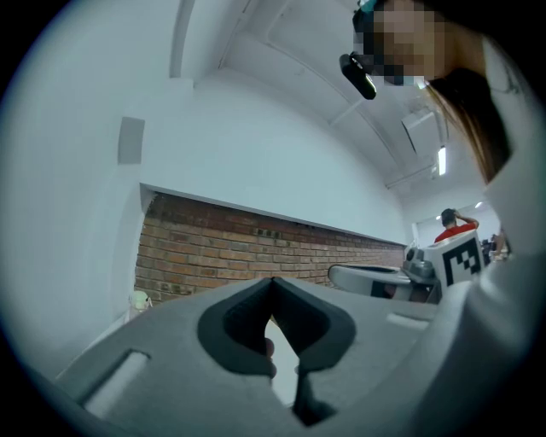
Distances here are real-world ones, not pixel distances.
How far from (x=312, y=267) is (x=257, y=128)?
1.252 m

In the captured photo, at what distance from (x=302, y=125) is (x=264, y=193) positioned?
1.106 metres

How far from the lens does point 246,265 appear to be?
0.786 metres

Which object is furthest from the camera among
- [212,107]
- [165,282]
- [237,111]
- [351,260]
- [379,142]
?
[379,142]

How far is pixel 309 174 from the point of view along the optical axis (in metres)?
1.087

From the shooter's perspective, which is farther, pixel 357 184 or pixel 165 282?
pixel 357 184

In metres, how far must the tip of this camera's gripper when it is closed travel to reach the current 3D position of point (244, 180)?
0.732

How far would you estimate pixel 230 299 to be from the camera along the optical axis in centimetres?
6.9

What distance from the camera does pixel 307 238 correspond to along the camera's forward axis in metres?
1.080

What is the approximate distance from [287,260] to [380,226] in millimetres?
1869

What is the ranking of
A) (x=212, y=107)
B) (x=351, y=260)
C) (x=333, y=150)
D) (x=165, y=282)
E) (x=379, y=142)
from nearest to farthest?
(x=165, y=282)
(x=212, y=107)
(x=351, y=260)
(x=333, y=150)
(x=379, y=142)

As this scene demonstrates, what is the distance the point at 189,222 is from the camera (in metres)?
0.689

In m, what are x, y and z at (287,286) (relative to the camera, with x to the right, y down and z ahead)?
(0.012, 0.052, 0.088)

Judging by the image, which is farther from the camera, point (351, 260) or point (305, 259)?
point (351, 260)

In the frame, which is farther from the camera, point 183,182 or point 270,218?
point 270,218

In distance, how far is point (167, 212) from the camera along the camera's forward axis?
63.6 centimetres

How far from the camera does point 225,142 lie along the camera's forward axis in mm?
762

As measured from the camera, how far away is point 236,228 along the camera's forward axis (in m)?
0.819

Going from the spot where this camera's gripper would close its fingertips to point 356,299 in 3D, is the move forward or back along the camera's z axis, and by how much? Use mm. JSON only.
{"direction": "back", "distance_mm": 47}

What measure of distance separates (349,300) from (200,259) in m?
0.786

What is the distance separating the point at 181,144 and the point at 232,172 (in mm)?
361

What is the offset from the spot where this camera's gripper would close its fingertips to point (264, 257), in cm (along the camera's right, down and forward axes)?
(-5.7, 22.8, 75.0)

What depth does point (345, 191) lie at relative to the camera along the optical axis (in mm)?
1341

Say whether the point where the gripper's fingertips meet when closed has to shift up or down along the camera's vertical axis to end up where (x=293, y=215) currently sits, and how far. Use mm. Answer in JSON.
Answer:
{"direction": "up", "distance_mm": 60}

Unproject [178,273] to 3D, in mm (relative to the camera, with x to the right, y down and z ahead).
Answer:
(-517, 318, 591)

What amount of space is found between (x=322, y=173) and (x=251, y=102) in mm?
978

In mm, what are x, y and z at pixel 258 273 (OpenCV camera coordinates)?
(-86, 379, 810)
